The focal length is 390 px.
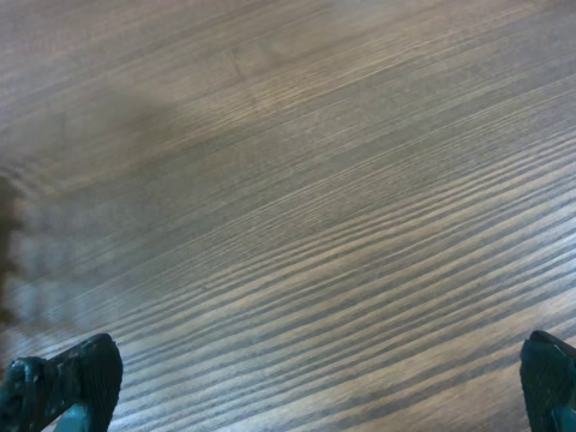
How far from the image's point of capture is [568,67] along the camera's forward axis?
0.960 ft

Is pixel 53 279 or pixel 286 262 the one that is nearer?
pixel 286 262

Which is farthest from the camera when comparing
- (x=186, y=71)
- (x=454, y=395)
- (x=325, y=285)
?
(x=186, y=71)

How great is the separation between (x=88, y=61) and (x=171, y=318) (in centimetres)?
30.4

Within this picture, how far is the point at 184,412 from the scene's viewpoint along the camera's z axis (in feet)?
0.730

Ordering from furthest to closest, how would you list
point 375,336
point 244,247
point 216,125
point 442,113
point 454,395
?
1. point 216,125
2. point 442,113
3. point 244,247
4. point 375,336
5. point 454,395

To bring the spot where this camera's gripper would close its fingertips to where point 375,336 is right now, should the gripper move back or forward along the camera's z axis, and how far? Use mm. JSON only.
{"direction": "forward", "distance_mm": 127}

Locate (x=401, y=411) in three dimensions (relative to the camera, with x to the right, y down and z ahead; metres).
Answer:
(0.060, 0.103, 0.200)

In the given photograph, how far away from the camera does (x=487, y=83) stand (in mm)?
300

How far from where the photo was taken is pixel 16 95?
0.405 metres

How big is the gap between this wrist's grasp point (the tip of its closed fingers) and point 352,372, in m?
0.134

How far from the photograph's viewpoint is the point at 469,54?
0.319 meters

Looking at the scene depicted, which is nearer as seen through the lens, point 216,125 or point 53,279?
point 53,279

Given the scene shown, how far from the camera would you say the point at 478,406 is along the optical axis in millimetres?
194

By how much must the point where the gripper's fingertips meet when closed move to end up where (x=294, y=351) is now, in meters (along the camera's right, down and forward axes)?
(-0.003, 0.045, 0.132)

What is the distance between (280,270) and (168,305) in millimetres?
75

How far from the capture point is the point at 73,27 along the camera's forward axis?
453 mm

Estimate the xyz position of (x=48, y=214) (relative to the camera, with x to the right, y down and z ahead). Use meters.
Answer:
(-0.184, -0.001, 0.317)

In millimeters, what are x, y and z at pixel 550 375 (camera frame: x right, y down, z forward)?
(54, 33, 75)

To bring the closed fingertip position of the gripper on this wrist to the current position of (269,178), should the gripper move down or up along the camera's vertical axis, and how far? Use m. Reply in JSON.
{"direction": "up", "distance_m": 0.062}

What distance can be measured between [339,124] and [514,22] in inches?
7.58

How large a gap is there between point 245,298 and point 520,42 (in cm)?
31.0

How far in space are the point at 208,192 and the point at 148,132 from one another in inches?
3.63

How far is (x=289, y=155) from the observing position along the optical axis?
0.300 m

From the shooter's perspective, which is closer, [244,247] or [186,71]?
[244,247]

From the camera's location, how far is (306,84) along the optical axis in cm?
33.6

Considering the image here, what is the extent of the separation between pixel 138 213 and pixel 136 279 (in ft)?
0.176
